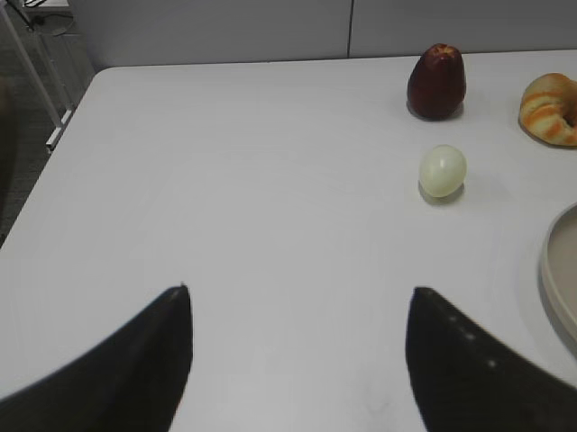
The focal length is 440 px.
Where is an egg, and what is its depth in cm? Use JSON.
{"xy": [444, 166], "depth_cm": 43.4}
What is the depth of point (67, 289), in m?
0.410
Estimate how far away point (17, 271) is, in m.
0.426
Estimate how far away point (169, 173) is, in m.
0.509
